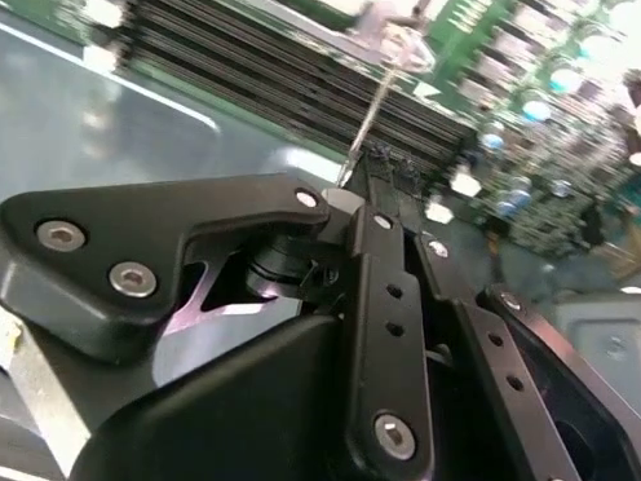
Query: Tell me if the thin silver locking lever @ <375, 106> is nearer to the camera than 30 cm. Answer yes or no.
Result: Yes.
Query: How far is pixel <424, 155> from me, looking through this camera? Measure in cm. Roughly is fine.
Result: 21 cm, roughly.
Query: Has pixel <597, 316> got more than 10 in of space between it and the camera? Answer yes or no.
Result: No.
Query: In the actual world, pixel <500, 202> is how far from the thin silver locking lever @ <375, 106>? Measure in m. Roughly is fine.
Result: I get 0.07 m.
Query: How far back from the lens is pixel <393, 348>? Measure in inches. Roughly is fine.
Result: It's about 3 in away.
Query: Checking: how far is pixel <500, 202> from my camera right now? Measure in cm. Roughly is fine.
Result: Roughly 22 cm from the viewpoint.
